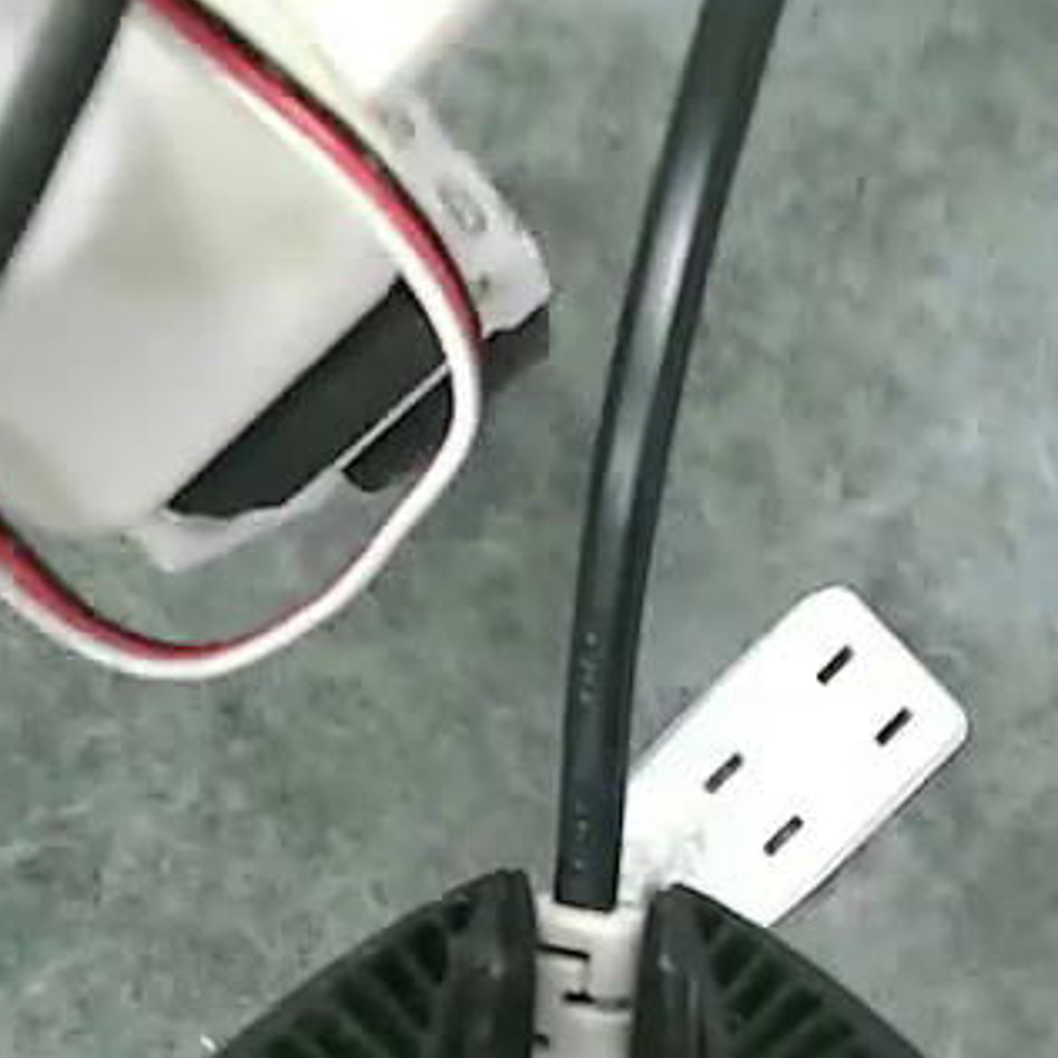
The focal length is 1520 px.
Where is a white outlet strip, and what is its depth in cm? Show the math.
Position in the image: (825, 728)
Endpoints: (699, 704), (848, 853)
Span in the image = sqrt((848 - 699)**2 + (853 - 704)**2) = 211 px
True span ~ 3.0 cm
Distance = focal length * true span / span in the image = 1520 * 3.0 / 211 = 21.6 cm
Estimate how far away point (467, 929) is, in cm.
11.8
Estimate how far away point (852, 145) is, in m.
0.23
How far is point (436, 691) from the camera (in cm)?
22.8
